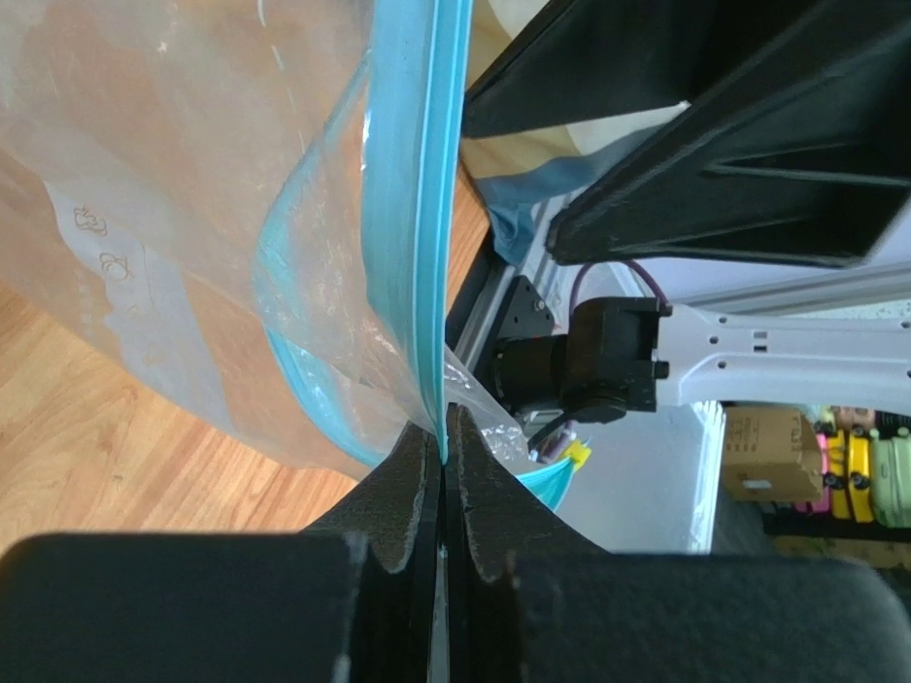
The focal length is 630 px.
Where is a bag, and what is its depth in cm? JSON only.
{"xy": [897, 492], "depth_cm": 316.9}
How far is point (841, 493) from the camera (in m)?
3.40
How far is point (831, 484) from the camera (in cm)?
339.9
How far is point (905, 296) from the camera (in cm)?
68.2
